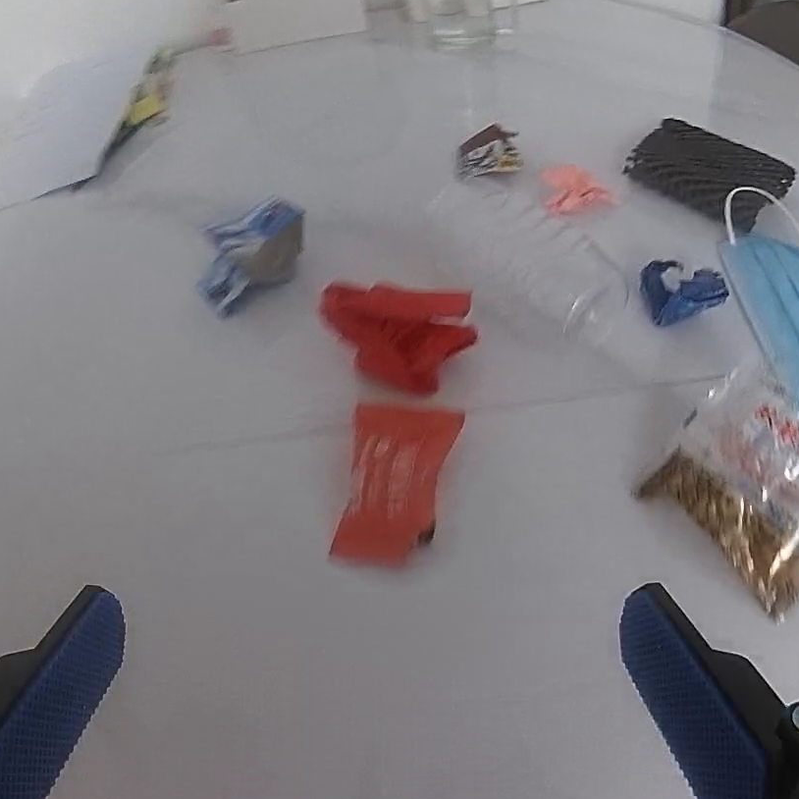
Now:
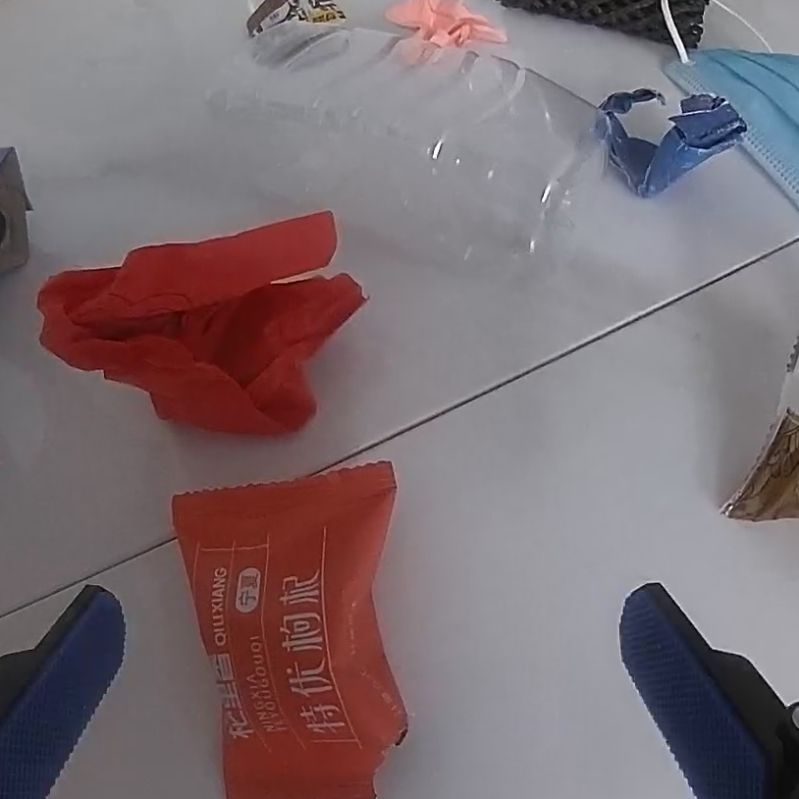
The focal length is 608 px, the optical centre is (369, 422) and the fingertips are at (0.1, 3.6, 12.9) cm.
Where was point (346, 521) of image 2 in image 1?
[436, 429]
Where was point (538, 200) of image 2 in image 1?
[568, 313]
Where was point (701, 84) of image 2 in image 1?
[733, 260]
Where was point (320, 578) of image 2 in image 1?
[416, 451]
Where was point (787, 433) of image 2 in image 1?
[671, 456]
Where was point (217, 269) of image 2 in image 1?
[409, 304]
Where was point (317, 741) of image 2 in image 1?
[390, 518]
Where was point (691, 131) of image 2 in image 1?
[688, 291]
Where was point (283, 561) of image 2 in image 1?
[401, 440]
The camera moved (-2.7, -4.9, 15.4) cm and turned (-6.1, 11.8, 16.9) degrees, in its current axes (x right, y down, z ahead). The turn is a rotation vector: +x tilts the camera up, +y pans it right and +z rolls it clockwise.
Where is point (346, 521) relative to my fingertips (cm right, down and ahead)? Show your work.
Same point in image 1: (436, 429)
Lens distortion: small
Corrected for the turn = (436, 429) rotated by (6.1, -11.8, -16.9) degrees = (302, 363)
Disparity in y = 363 − 521 = -158 px
Pixels from centre = 363 − 422 = -59 px
Depth = (focal length × move down − pixels from centre × move ahead) ÷ disparity = (608 × (-4.9) − (-59) × 15.4) ÷ (-158) = (-2979.2 − (-908.6)) ÷ (-158) = -2070.6 ÷ (-158) = 13.1 cm
Right of the camera = (x − centre x) × depth ÷ focal length = (346 − 369) × 13.1 ÷ 608 = -0.5 cm
Down from the camera = (y − centre y) × depth ÷ focal length = (521 − 422) × 13.1 ÷ 608 = 2.1 cm
Offset = (right, down, depth) − fingertips = (-0.5, 2.1, 13.1) − (0.1, 3.6, 12.9) = (-0.6, -1.5, 0.2) cm
Between the fingers? maybe
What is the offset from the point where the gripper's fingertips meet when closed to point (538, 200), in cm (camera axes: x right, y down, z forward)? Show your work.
Same point in image 1: (568, 313)
Lens distortion: significant, but it mostly cancels in the depth
Corrected for the turn = (568, 313) rotated by (6.1, -11.8, -16.9) degrees = (393, 216)
Disparity in x = 393 − 538 = -145 px
Pixels from centre = 393 − 369 = 24 px
Depth = (focal length × move right − pixels from centre × move ahead) ÷ disparity = (608 × (-2.7) − 24 × 15.4) ÷ (-145) = (-1641.6 − 369.6) ÷ (-145) = -2011.2 ÷ (-145) = 13.9 cm
Right of the camera ≈ 4.2 cm
Down from the camera ≈ -5.5 cm
Offset = (right, down, depth) − fingertips = (4.2, -5.5, 13.9) − (0.1, 3.6, 12.9) = (4.1, -9.1, 1.0) cm
Between the fingers? no
